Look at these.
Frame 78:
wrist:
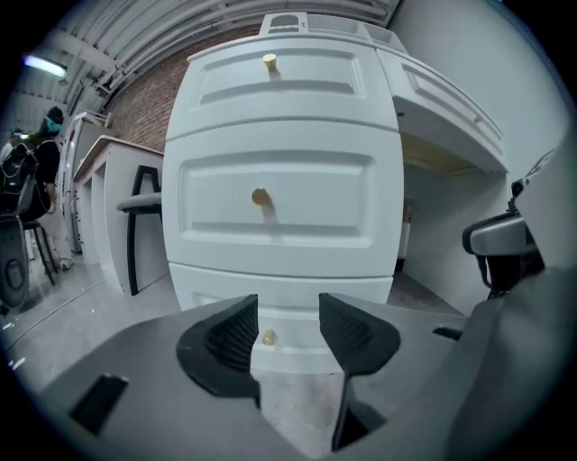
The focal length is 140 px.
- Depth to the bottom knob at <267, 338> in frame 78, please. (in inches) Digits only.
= 7.5
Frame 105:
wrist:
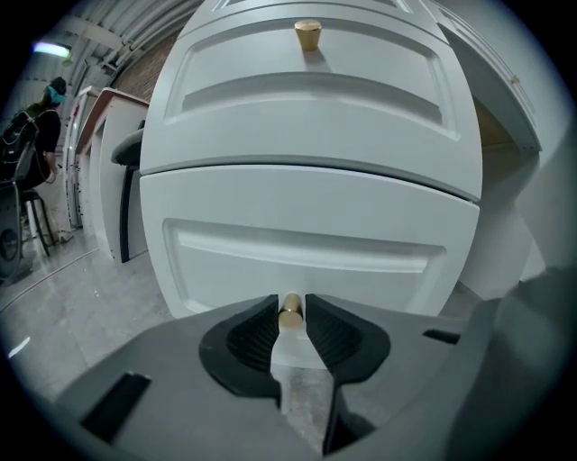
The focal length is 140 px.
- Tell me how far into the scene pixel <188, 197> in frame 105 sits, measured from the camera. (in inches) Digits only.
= 4.1
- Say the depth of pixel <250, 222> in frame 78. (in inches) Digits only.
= 6.9
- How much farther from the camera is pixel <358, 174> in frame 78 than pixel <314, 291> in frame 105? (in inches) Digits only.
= 1.6
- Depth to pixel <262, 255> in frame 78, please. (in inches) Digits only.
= 7.1
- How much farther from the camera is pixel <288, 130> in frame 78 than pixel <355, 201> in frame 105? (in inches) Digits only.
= 2.5
